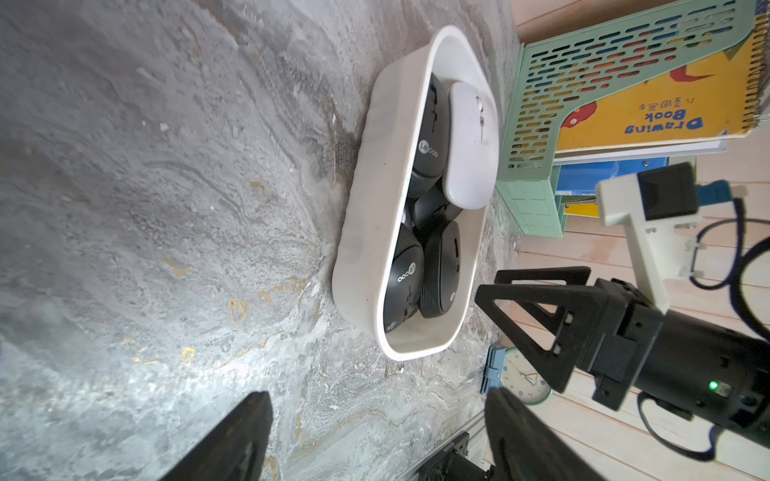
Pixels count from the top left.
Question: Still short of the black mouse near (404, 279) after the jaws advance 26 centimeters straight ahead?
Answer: Nope.

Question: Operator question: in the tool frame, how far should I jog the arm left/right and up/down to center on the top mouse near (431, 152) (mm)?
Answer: 41 right / 54 up

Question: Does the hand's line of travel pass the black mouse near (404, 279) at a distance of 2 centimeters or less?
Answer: Nope.

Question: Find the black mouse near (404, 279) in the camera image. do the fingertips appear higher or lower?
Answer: Lower.

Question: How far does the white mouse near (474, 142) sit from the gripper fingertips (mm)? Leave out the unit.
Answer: 221

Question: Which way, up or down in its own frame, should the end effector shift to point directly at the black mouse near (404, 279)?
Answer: down

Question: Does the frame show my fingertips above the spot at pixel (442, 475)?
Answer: Yep.

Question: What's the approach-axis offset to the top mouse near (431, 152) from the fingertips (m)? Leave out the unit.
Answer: 0.152

